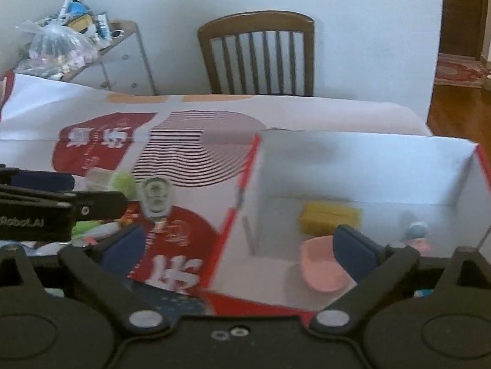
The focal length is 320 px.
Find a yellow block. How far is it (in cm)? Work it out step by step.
Location: (328, 217)
Edges: (298, 217), (361, 221)
Apparent span = sqrt((361 - 298)**2 + (221 - 217)**2) = 63 px
Physical span ~ 7.4 cm
Distance from the camera = focal length * physical span / apparent span = 320 * 7.4 / 63 = 37.6 cm
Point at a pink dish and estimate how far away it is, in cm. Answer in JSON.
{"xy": [317, 265], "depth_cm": 32.8}
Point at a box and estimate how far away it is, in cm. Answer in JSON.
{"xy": [481, 186], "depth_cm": 27.8}
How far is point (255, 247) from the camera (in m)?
0.37
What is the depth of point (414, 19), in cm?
101.5
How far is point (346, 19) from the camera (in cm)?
109.2
